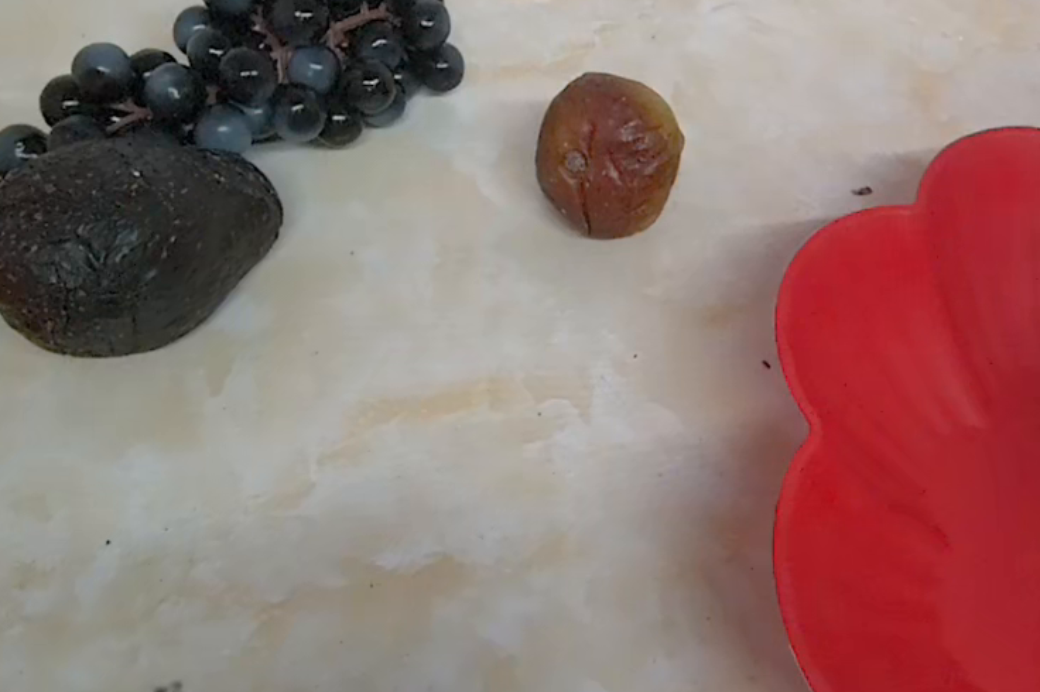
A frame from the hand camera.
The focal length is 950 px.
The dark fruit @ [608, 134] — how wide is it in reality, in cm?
4.6 cm
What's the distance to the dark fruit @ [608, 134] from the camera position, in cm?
30.8 cm
